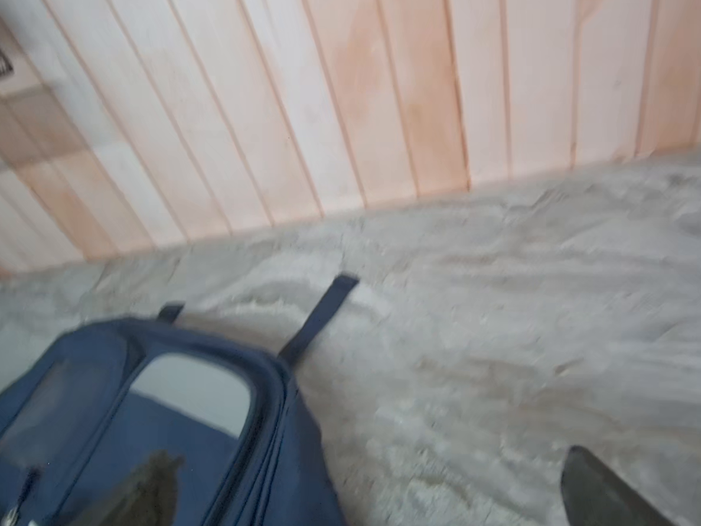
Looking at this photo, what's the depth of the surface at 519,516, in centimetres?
23.3 cm from the camera.
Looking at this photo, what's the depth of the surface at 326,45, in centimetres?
42.1 cm from the camera.
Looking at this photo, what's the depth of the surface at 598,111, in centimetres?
41.3 cm from the camera.
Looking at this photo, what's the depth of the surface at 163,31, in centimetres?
44.0 cm from the camera.
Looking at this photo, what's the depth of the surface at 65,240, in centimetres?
66.8 cm from the camera.
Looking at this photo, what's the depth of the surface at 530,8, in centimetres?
36.7 cm from the camera.
